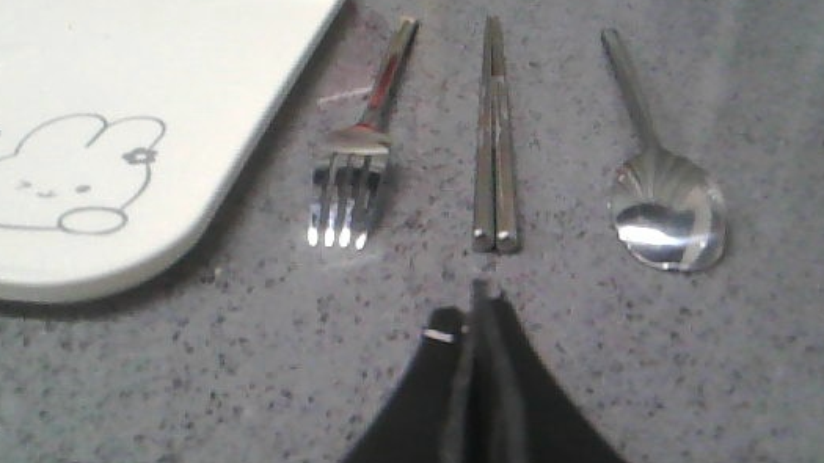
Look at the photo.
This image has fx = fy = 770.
Rotate this picture by 180°. Which side is the spoon @ (666, 206) on relative to the silver fork @ (349, 174), left or right?
Answer:
left
Suppose a straight sweep across the picture passes the spoon @ (666, 206) and then the silver fork @ (349, 174). Does it end on the left or right side?
Answer:
left
Mirror this picture across its vertical midline: is the tray @ (129, 69) now right or left of centre?
Answer:
right
Pulling the tray @ (129, 69) to centre it in the picture: is the leading edge its right or left side?
Answer:
right
